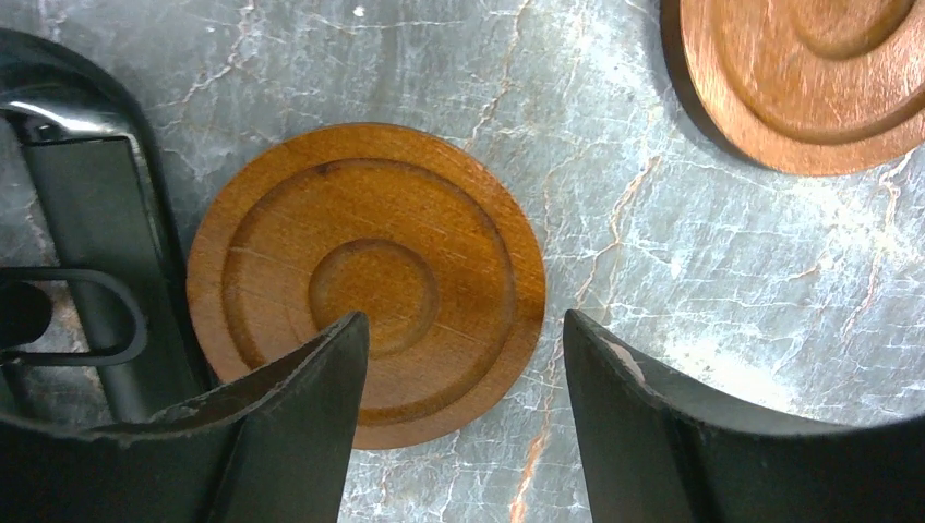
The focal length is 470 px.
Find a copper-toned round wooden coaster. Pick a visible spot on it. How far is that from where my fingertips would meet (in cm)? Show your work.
Where the fingertips would meet: pixel (463, 321), depth ≈ 14.9 cm
Copper-toned round wooden coaster: pixel (364, 222), depth ≈ 14.1 cm
Ahead = object depth − fingertip depth = 14.1 − 14.9 = -0.8 cm
Right of the fingertips ≈ -2.9 cm
Down from the fingertips ≈ -3.1 cm
Distance = √(ahead² + right² + down²) = √((-0.8)² + (-2.9)² + (-3.1)²) = 4.3 cm
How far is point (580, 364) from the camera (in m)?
0.12
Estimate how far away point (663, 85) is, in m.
0.15
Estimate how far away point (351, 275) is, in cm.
14.9
